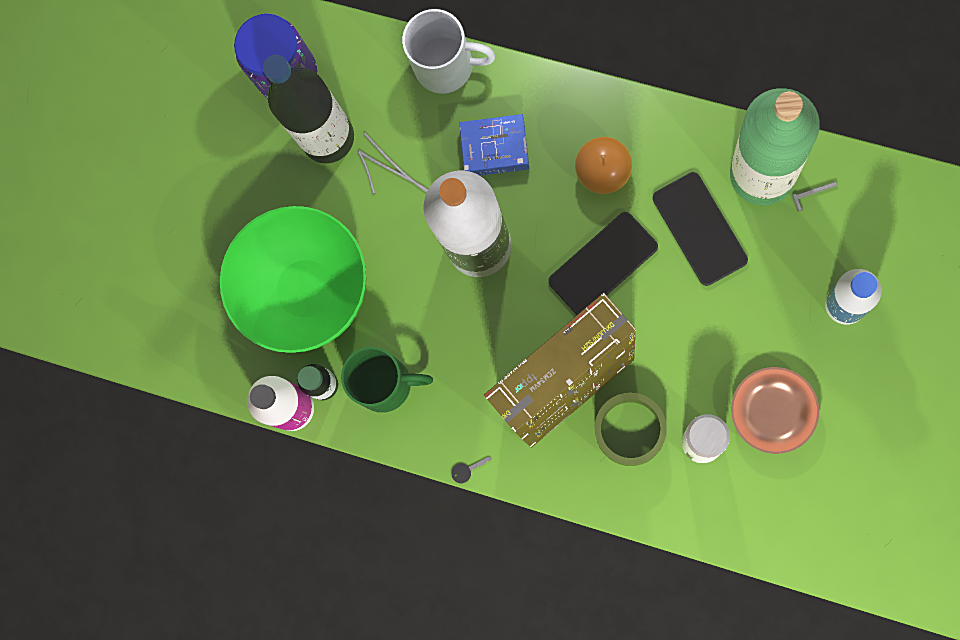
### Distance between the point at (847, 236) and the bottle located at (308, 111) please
0.72 m.

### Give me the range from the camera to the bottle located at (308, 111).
1.79 m.

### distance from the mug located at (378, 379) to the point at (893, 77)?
1.33 m.

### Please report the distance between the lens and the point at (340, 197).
1.98 m.

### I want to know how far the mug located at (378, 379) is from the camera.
1.93 m.

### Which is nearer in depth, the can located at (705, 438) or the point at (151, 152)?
The can located at (705, 438).

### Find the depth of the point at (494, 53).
1.93 m.

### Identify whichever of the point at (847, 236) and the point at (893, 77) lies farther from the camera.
The point at (893, 77).

